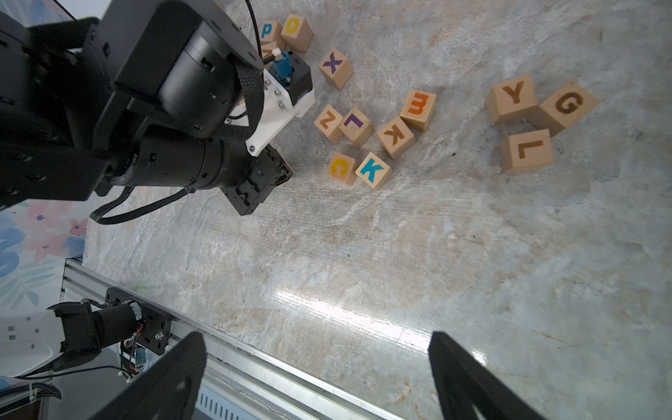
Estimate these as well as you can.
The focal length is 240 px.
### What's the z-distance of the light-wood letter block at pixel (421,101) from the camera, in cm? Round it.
Around 26 cm.

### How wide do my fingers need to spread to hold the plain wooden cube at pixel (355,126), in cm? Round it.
The plain wooden cube at pixel (355,126): about 4 cm.

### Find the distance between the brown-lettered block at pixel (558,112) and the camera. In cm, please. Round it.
Roughly 21 cm from the viewpoint.

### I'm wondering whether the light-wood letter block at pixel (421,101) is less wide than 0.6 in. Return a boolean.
False

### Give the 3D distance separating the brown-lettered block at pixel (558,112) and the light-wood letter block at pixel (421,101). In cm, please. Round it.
It comes to 12 cm.

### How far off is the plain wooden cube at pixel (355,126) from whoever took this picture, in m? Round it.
Around 0.28 m.

